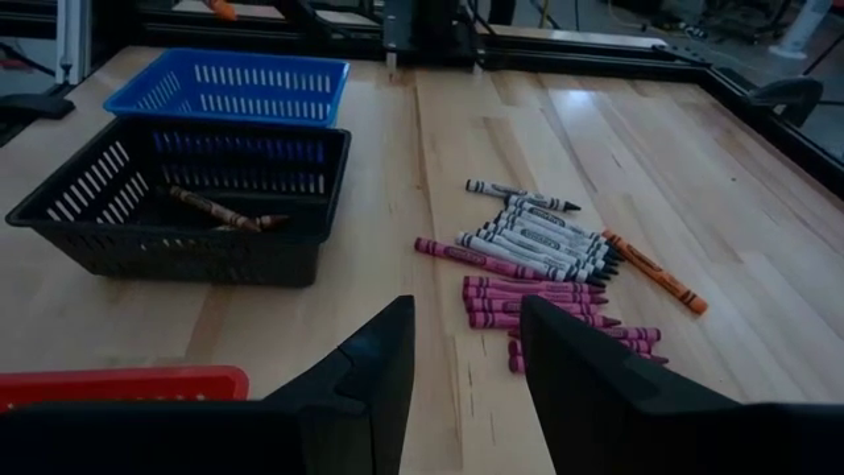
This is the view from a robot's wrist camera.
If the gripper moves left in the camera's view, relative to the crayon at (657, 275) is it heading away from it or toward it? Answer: Away from it.
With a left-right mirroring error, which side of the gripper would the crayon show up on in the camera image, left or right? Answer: Left.
